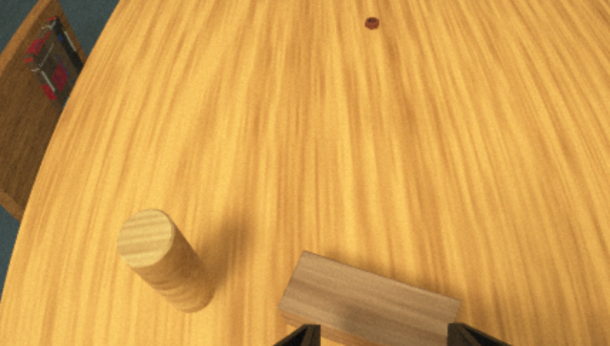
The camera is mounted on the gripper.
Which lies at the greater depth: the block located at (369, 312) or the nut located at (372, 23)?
The nut.
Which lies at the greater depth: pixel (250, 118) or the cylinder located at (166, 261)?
Pixel (250, 118).
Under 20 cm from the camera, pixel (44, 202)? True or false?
False.
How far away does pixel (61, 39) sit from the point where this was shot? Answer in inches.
52.4 in.
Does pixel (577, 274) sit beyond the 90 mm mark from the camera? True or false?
True.
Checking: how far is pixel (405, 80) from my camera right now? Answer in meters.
0.277 m.
